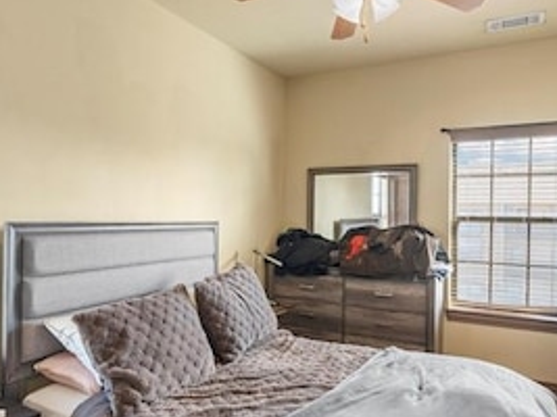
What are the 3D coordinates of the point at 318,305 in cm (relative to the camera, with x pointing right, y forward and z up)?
(31, 388, -78)

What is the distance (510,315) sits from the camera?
12.6ft

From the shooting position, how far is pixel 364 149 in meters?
4.38

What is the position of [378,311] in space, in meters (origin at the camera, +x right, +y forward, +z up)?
(0.75, 3.66, -0.78)

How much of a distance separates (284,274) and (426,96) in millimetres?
1921

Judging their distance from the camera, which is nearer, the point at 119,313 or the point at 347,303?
the point at 119,313

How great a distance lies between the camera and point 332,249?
409 centimetres

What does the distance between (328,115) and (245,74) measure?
35.5 inches

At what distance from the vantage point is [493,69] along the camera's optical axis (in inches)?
154

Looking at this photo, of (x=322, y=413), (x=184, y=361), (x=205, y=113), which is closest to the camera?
(x=322, y=413)

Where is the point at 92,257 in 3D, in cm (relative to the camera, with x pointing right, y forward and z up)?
(-97, 249, -26)

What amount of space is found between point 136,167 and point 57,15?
3.13 feet

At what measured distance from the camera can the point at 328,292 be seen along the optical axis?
3.85 meters

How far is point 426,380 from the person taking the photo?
6.85ft

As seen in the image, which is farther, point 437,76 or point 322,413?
point 437,76

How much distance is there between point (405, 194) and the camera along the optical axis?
4.19 m

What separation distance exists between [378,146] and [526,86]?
122 cm

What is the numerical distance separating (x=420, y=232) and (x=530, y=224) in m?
0.93

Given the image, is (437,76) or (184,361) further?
(437,76)

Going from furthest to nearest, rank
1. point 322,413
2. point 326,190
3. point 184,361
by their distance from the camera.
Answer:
point 326,190
point 184,361
point 322,413

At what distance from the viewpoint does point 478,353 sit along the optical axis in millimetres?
3927

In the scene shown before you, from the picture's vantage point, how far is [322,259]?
400 cm

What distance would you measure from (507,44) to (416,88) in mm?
745
